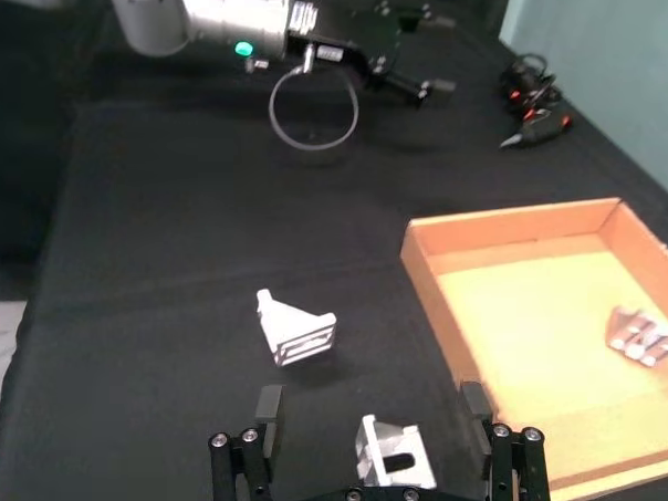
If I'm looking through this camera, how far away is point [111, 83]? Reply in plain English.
In camera coordinates, point [111, 83] has a depth of 19.3 in.
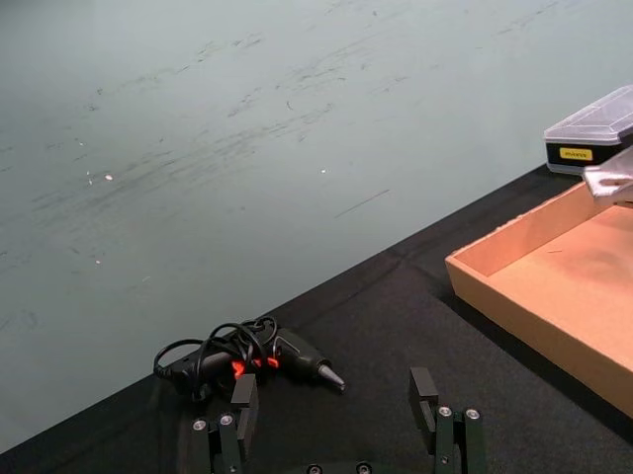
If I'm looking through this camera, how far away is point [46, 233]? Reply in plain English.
In camera coordinates, point [46, 233] has a depth of 23.4 in.
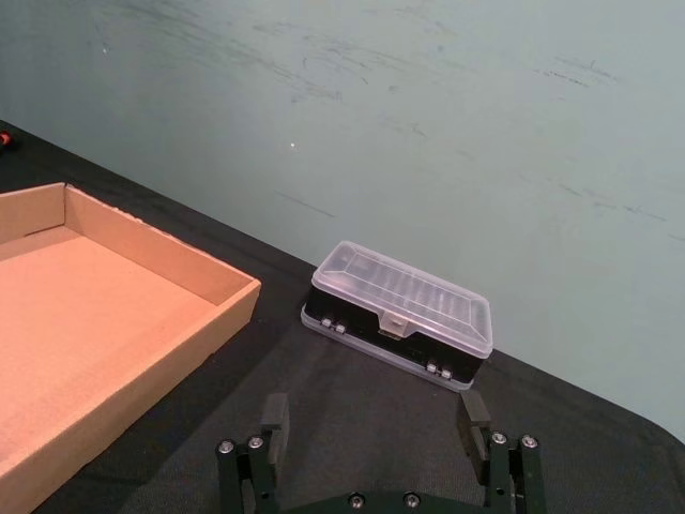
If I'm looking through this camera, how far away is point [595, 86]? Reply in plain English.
In camera coordinates, point [595, 86] has a depth of 21.2 in.
